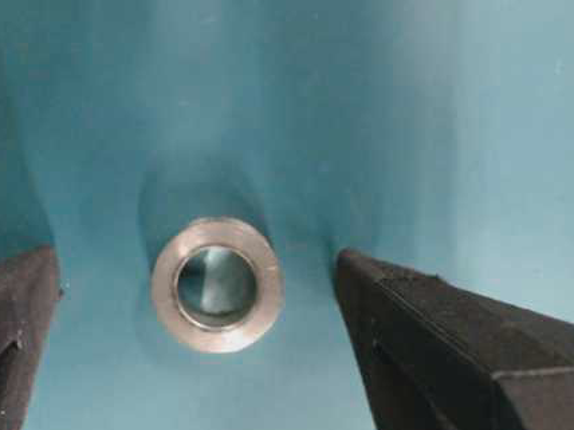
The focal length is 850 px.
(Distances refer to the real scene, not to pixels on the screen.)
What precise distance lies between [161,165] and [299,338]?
0.141 ft

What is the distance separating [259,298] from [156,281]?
0.062ft

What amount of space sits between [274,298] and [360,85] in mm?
44

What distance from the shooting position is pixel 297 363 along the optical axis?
0.167 meters

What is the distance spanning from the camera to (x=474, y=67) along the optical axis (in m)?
0.166

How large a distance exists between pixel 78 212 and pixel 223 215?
0.028m

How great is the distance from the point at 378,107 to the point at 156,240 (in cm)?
5.0

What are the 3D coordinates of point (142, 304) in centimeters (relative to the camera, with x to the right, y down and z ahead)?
(-2.8, 1.7, 16.4)

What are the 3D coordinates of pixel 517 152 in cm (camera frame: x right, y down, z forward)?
(4.5, -1.2, 17.0)

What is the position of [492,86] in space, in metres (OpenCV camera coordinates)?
(0.039, -0.025, 0.167)

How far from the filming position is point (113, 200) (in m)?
0.161

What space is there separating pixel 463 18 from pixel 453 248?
0.145 ft

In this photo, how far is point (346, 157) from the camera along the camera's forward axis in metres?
0.167

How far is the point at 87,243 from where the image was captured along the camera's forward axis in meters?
0.161

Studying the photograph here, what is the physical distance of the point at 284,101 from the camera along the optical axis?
0.538 ft

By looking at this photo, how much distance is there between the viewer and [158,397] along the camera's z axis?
0.167 m

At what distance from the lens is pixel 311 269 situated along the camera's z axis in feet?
0.543

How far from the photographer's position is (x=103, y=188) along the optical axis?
6.31 inches
